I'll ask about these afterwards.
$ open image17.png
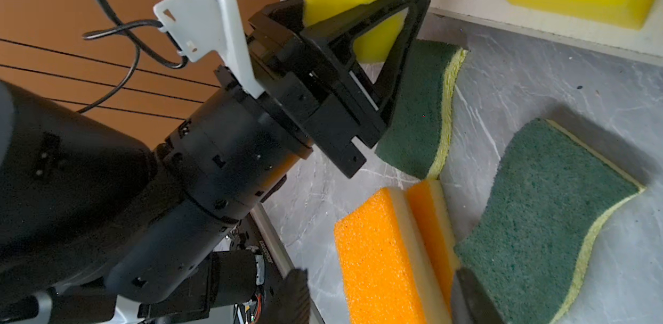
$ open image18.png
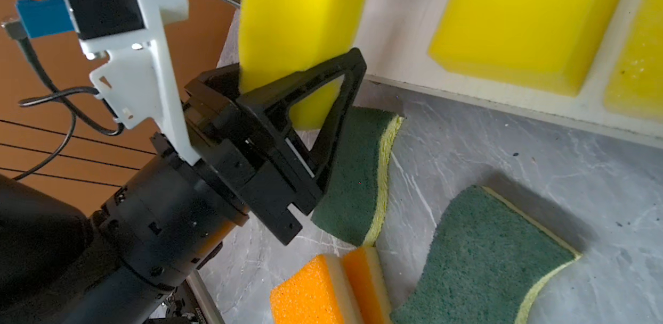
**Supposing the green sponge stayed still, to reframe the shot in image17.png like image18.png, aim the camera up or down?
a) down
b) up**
b

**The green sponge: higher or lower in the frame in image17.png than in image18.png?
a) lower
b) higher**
b

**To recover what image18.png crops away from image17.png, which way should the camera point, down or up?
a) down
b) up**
a

